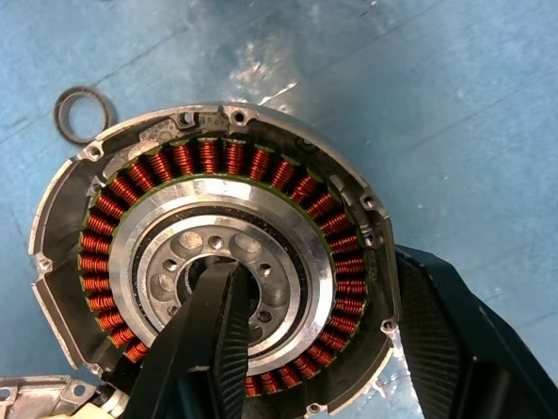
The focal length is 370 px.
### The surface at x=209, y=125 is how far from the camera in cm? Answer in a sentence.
Its depth is about 9.4cm.

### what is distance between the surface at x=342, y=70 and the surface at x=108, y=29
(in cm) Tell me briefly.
approx 7.9cm

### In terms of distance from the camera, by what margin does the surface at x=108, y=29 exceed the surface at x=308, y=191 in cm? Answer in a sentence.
The surface at x=108, y=29 sits 3.0cm further back.

